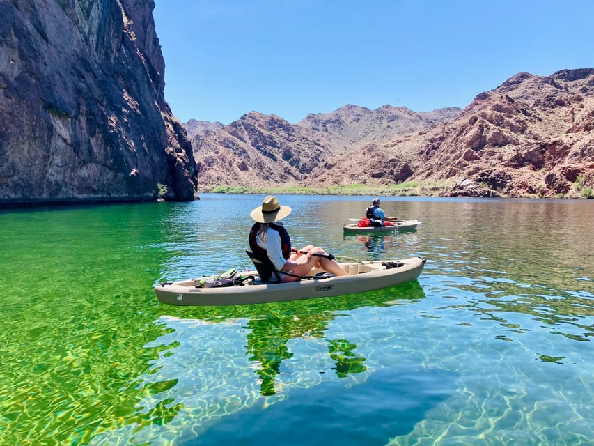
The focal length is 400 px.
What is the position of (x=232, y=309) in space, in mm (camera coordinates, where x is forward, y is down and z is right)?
(9438, 2034, -1515)

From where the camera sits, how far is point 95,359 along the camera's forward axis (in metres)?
6.84

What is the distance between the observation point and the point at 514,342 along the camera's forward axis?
7.41 m

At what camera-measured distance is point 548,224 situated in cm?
2809

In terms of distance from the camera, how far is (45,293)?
35.4 ft

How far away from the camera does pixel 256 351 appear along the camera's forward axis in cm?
715

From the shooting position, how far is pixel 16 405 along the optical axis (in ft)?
17.7

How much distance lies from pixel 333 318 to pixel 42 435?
562cm

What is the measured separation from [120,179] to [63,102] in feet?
53.2

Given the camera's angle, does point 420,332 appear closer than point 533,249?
Yes

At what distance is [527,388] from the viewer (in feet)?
19.2

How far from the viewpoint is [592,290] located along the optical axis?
10859 millimetres

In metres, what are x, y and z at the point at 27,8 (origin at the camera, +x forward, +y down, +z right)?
(46.31, -24.86, -31.28)

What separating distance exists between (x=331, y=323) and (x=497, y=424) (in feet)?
12.8

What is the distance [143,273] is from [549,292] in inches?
482

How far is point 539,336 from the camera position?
7688 mm

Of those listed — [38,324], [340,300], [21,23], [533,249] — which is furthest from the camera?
[21,23]

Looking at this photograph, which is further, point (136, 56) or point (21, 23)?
point (136, 56)

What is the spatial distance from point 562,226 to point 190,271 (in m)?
25.0

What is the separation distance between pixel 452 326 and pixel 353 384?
3281 mm

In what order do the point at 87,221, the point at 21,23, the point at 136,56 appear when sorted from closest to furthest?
1. the point at 87,221
2. the point at 21,23
3. the point at 136,56

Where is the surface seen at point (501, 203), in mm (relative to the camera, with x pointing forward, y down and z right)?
(67875, -3376, 34828)
